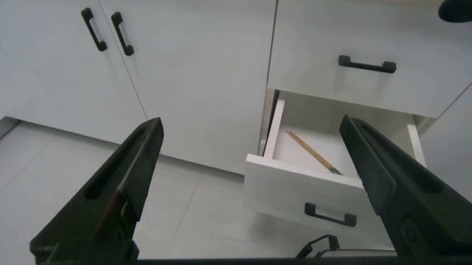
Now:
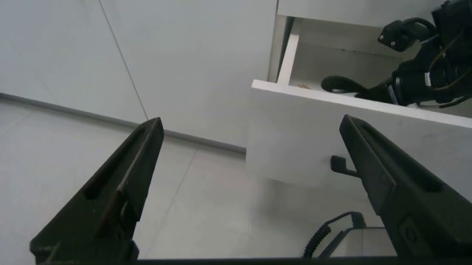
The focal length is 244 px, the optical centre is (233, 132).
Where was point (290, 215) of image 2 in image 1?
[281, 233]
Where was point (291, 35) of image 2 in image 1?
[279, 100]
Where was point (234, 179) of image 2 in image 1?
[233, 201]
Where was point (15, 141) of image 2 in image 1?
[41, 165]
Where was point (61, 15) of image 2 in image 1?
[92, 74]
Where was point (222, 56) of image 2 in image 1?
[224, 110]
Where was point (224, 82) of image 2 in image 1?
[226, 127]
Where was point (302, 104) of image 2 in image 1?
[281, 173]
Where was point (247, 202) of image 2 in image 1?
[244, 221]
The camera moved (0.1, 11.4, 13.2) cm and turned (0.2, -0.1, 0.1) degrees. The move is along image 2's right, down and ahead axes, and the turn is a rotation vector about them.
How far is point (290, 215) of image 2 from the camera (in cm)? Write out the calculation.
Match in image 1: (281, 233)
Lens distortion: small
With the camera's turn undone = (281, 233) rotated by (-0.2, 0.1, -0.1) degrees = (282, 234)
Shift in y = 234 - 215 = 19 px
Pixels from centre = 234 - 132 = 102 px
Depth = (focal length × move down - pixels from centre × move ahead) / shift = (244 × 11.4 - 102 × 13.2) / 19 = (2781.6 - 1346.4) / 19 = 1435.2 / 19 = 75.5 cm
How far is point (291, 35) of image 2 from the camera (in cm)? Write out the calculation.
Match in image 1: (279, 100)
Lens distortion: small
With the camera's turn undone = (279, 100) rotated by (-0.2, 0.1, -0.1) degrees = (279, 101)
Shift in y = 101 - 35 = 66 px
Pixels from centre = 101 - 132 = -31 px
Depth = (focal length × move down - pixels from centre × move ahead) / shift = (244 × 11.4 - (-31) × 13.2) / 66 = (2781.6 - (-409.2)) / 66 = 3190.8 / 66 = 48.3 cm
